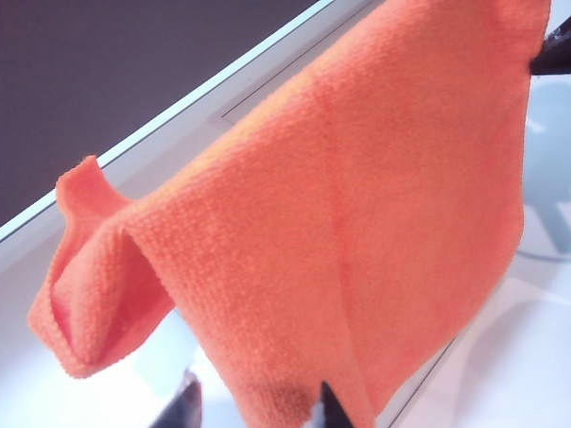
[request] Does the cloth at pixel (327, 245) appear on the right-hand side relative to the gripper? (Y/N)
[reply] Y.
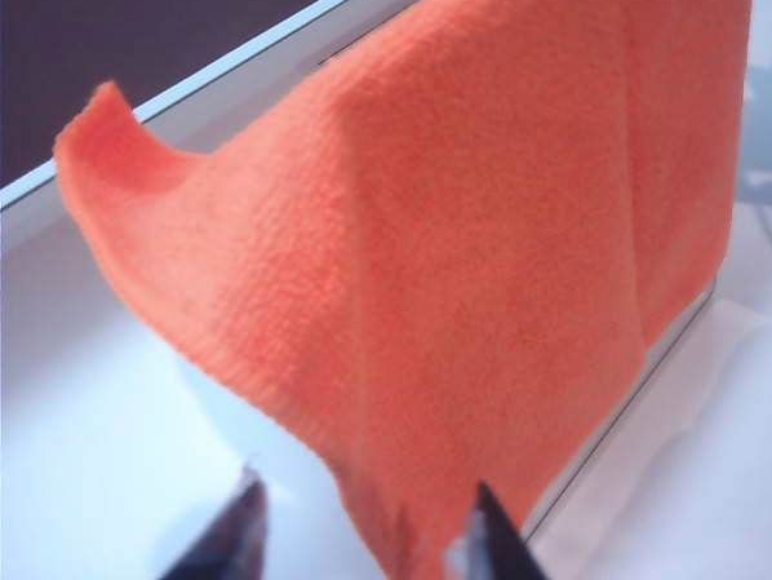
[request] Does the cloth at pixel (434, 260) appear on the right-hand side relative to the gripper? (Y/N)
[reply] Y.
